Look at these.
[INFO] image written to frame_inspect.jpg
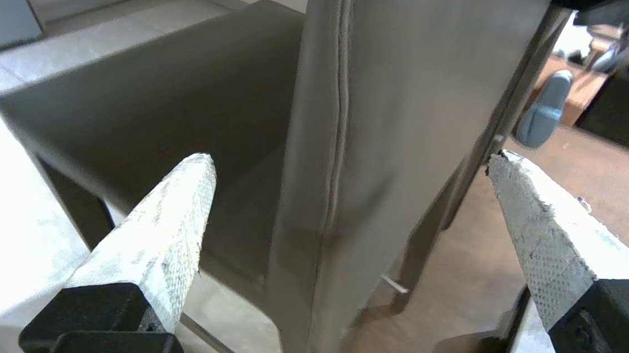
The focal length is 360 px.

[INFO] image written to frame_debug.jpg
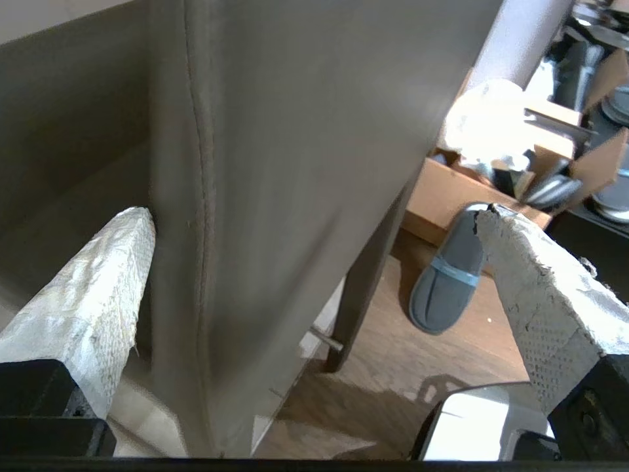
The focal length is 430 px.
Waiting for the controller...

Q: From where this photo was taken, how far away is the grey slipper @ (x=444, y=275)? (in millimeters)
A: 922
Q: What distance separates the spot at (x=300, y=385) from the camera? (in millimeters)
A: 823
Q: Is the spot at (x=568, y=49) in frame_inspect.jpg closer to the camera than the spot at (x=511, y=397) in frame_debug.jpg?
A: no
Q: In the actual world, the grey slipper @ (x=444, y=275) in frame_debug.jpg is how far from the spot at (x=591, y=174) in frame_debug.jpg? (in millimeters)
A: 350
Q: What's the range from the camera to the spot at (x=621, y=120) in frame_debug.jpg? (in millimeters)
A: 1076
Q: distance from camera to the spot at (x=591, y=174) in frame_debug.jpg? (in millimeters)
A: 895
